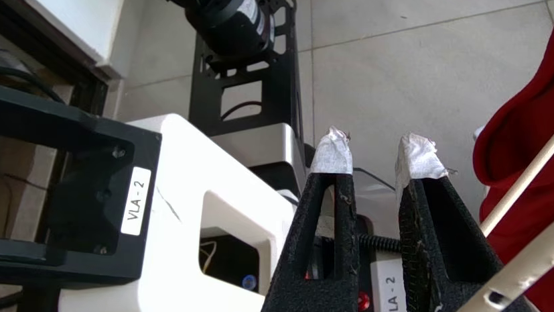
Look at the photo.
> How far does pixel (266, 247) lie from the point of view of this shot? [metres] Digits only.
0.442
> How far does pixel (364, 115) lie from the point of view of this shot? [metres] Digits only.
1.034
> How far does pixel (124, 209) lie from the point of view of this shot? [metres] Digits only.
0.250
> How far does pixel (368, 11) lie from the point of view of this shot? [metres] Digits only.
1.166
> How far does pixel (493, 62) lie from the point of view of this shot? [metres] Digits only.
0.959
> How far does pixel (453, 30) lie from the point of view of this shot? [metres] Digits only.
1.038
